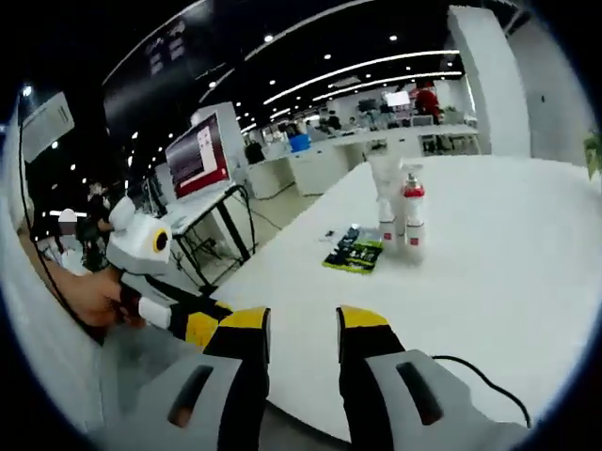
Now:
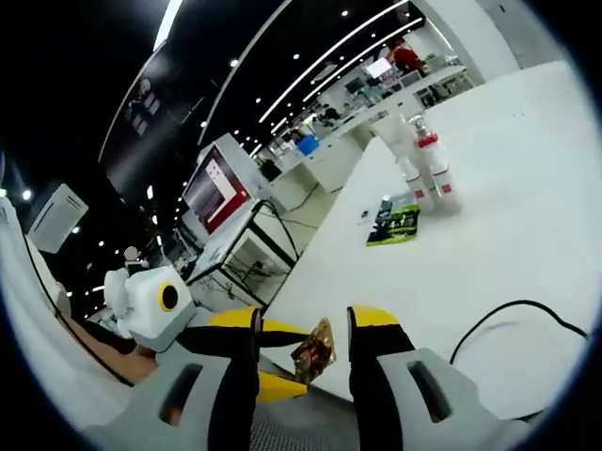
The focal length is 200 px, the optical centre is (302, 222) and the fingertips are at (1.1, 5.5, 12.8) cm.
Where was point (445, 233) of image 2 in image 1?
[399, 278]
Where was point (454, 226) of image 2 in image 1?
[410, 275]
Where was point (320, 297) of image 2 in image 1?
[264, 297]
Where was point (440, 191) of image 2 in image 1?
[408, 240]
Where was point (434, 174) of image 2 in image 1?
[408, 225]
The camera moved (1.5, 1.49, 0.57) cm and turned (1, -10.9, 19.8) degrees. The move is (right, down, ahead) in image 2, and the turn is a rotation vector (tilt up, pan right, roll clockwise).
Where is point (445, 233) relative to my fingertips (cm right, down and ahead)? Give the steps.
Match in image 1: (399, 278)
Lens distortion: too large to triangulate
Depth ≈ 25.2 cm
Right of the camera ≈ 22.1 cm
Down from the camera ≈ 1.8 cm
From the fingertips = (right, down, depth) - fingertips = (22.1, 1.8, 25.2) - (1.1, 5.5, 12.8) = (21.0, -3.7, 12.4) cm
Is that point where the fingertips would close? no
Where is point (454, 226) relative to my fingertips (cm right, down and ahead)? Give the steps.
Match in image 1: (410, 275)
Lens distortion: too large to triangulate
Depth ≈ 24.4 cm
Right of the camera ≈ 23.6 cm
Down from the camera ≈ 0.7 cm
From the fingertips = (right, down, depth) - fingertips = (23.6, 0.7, 24.4) - (1.1, 5.5, 12.8) = (22.5, -4.8, 11.6) cm
Is that point where the fingertips would close? no
